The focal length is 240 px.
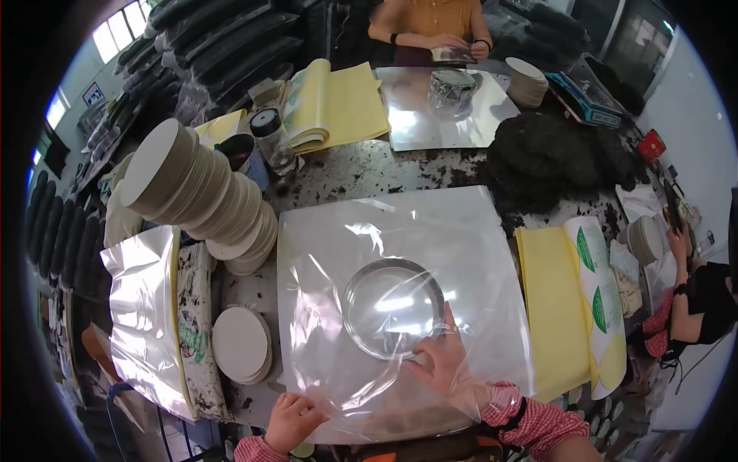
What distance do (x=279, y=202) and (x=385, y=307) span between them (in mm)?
381

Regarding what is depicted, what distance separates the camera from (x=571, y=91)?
23.94 inches

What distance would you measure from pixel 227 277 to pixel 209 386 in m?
0.272

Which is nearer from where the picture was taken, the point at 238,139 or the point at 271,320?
the point at 271,320

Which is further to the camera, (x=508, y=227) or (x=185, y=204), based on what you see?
(x=508, y=227)

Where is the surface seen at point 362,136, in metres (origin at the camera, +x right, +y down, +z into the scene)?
(-0.069, -0.299, 0.636)

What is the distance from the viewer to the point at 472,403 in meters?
0.289

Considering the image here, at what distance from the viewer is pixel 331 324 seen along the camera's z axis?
1.265ft

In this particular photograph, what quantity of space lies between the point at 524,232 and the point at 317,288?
0.457 meters

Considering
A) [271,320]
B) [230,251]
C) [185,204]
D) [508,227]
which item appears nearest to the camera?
[185,204]

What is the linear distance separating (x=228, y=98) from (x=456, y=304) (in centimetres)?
163.4

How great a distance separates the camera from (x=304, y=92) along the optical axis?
0.662 meters

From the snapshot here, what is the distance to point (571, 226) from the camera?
485 mm

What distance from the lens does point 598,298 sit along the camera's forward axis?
390 mm

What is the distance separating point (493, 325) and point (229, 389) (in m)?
0.594

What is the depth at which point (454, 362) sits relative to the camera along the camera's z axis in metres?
0.317

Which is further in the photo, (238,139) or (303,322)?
(238,139)

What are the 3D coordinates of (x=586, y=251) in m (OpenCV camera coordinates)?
(0.499, 0.027, 0.436)

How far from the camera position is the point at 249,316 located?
0.412m

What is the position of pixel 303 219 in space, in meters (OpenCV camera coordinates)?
(-0.190, -0.049, 0.514)

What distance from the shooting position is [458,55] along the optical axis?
1.882 ft

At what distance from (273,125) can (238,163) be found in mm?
118

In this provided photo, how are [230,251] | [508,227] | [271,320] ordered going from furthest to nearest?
[508,227], [271,320], [230,251]
